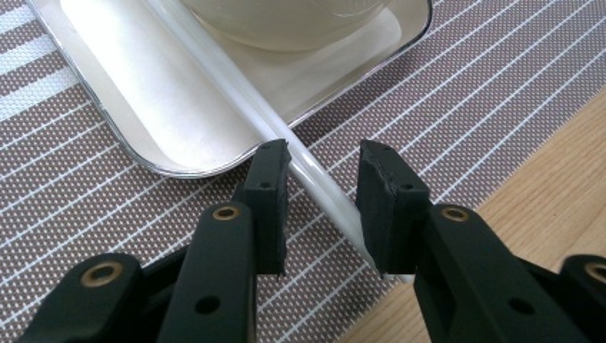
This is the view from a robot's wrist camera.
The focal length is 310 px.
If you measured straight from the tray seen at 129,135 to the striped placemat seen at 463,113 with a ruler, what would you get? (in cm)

Around 14.4 centimetres.

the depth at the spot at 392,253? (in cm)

Around 7.9 centimetres.

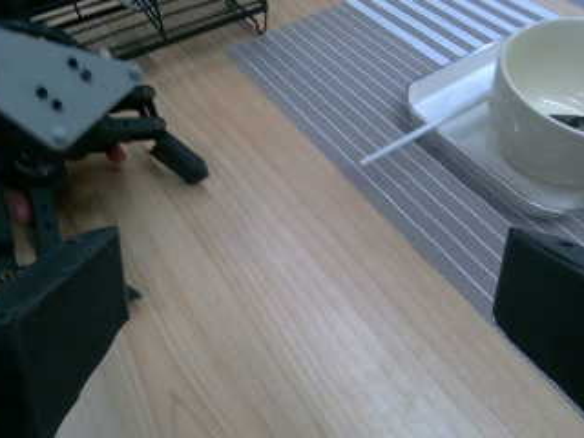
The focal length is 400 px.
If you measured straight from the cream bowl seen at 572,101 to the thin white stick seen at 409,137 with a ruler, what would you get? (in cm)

Around 13.1 centimetres.

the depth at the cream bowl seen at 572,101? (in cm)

Around 30.0 centimetres.

